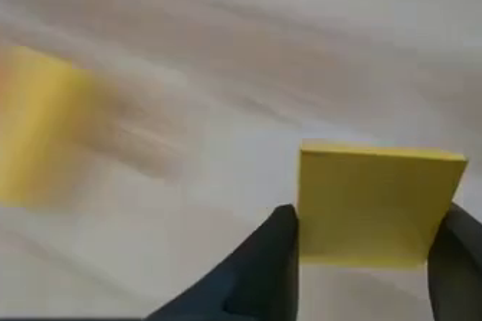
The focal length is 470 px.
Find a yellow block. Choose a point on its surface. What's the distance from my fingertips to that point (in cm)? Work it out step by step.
Where the fingertips would meet: pixel (352, 228), depth ≈ 10.9 cm
Yellow block: pixel (377, 192), depth ≈ 8.9 cm
Forward = object depth - fingertip depth = 8.9 - 10.9 = -2.0 cm
Right of the fingertips ≈ 0.3 cm
Down from the fingertips ≈ -1.0 cm
Distance = √(forward² + right² + down²) = √((-2.0)² + 0.3² + (-1.0)²) = 2.3 cm
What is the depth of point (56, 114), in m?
0.196
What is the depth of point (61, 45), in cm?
21.6
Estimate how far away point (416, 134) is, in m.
0.165
